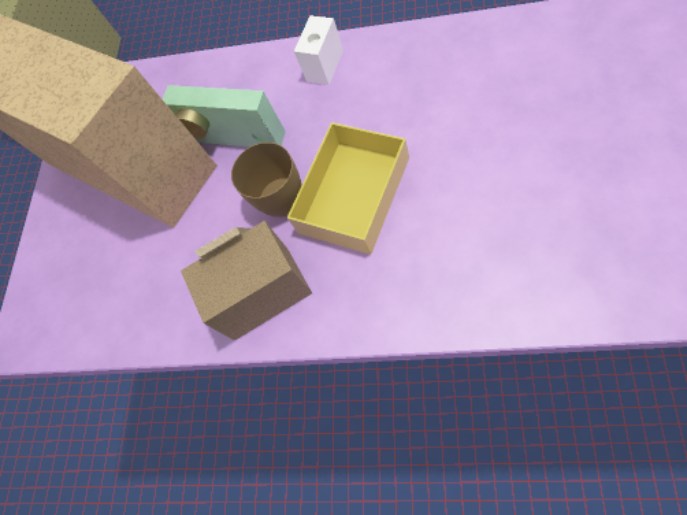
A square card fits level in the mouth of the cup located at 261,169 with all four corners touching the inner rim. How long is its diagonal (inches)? around 3.0 inches
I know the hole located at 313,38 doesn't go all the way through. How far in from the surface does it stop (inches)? around 0.4 inches
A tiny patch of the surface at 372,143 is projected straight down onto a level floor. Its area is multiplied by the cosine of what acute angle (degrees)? around 89 deg
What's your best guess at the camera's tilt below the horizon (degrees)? around 65 deg
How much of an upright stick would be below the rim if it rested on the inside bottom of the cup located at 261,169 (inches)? around 2.8 inches
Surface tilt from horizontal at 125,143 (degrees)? around 90 deg
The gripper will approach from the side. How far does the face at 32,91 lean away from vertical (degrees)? around 90 deg
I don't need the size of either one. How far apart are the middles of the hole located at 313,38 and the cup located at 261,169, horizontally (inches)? around 8.6 inches
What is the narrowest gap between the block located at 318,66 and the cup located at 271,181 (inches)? around 6.0 inches
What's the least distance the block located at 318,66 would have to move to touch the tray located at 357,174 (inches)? around 4.0 inches
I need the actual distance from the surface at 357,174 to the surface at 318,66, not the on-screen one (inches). around 6.8 inches
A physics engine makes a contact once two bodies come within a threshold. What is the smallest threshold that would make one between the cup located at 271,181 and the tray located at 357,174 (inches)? around 0.2 inches
